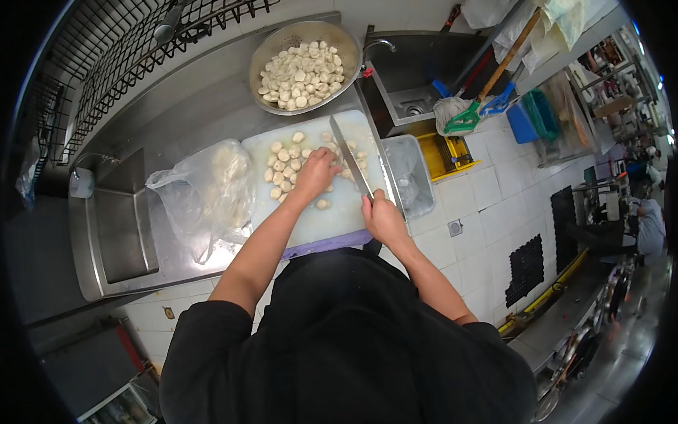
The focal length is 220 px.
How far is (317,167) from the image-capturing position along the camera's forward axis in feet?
1.667

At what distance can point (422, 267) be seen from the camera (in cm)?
41.9

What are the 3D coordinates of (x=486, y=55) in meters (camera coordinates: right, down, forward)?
(0.703, -0.739, 0.679)

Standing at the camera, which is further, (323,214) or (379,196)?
(323,214)

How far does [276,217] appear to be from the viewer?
0.464 meters

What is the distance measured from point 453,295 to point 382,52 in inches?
37.12

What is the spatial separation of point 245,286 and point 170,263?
51.9 centimetres

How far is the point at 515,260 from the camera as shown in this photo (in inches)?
57.50

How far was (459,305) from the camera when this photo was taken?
1.248 feet

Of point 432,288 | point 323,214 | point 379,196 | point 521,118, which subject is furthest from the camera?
point 521,118

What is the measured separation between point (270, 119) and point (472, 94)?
112.4cm

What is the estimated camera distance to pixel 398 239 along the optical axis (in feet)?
1.443

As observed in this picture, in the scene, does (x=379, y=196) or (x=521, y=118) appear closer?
(x=379, y=196)

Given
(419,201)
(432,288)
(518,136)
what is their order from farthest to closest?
(518,136) > (419,201) > (432,288)

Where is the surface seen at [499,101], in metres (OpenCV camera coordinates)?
(0.745, -0.508, 0.740)

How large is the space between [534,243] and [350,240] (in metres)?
2.003

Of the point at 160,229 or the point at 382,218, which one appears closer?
the point at 382,218

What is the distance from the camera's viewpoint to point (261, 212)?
605mm

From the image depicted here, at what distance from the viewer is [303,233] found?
600 mm

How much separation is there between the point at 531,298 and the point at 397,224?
225.3cm

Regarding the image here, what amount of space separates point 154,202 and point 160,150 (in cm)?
19.5

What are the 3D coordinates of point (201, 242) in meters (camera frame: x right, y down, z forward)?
(-0.390, 0.090, 0.541)

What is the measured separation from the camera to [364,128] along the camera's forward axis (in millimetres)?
611
